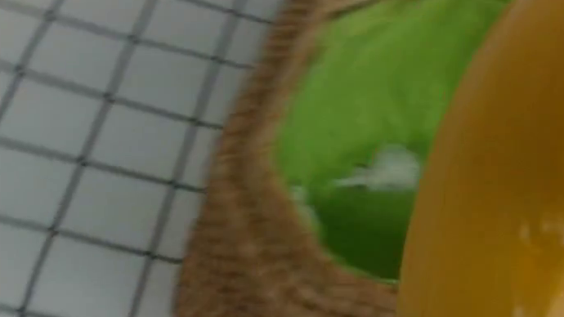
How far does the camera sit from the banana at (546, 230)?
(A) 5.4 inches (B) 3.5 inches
(B) 3.5 inches

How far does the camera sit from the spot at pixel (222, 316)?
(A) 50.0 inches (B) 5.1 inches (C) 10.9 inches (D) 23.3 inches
(C) 10.9 inches

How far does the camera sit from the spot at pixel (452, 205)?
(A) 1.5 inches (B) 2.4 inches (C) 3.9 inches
(C) 3.9 inches

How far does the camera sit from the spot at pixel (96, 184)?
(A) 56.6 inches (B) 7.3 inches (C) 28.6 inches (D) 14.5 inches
(D) 14.5 inches

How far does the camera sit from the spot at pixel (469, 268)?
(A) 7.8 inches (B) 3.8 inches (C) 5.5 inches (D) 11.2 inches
(B) 3.8 inches

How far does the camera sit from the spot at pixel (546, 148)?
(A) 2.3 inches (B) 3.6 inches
(B) 3.6 inches

